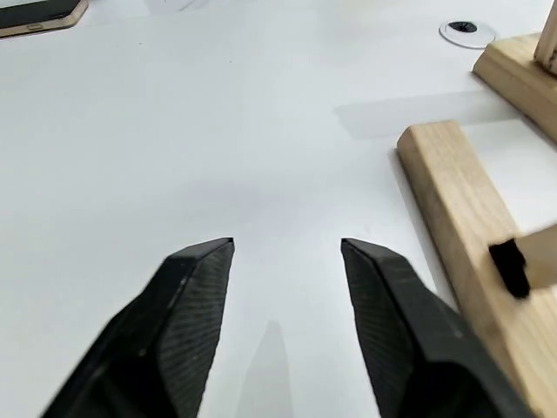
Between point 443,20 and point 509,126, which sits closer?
point 509,126

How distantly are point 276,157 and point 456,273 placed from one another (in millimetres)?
135

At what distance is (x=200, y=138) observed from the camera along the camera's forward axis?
0.679 ft

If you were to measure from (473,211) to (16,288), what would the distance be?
0.262 metres

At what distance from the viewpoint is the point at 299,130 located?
0.208 m

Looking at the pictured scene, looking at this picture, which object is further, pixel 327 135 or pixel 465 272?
pixel 327 135

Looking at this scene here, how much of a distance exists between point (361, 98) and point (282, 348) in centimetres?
20.6

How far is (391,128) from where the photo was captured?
205 mm

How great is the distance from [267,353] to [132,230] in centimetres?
11.3

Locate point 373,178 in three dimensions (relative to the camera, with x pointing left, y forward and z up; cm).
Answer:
(-6.1, 18.1, 3.4)

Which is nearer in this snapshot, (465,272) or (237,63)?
(465,272)

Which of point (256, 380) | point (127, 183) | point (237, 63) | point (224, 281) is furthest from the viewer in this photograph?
point (237, 63)

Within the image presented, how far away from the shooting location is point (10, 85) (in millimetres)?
257

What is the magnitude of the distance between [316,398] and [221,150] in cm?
17.0

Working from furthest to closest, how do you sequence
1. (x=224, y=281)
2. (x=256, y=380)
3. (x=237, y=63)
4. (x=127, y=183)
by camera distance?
(x=237, y=63) → (x=127, y=183) → (x=256, y=380) → (x=224, y=281)

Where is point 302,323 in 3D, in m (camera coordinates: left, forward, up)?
(-0.009, 0.135, -0.049)

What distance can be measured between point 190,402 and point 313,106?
0.219 metres

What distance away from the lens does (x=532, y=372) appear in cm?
10.4

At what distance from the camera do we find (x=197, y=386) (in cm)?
6.7

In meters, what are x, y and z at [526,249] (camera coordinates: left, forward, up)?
(-0.105, 0.114, -0.009)

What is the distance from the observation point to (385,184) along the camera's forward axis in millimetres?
178

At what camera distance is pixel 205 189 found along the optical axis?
0.181m

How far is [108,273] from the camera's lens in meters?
0.153
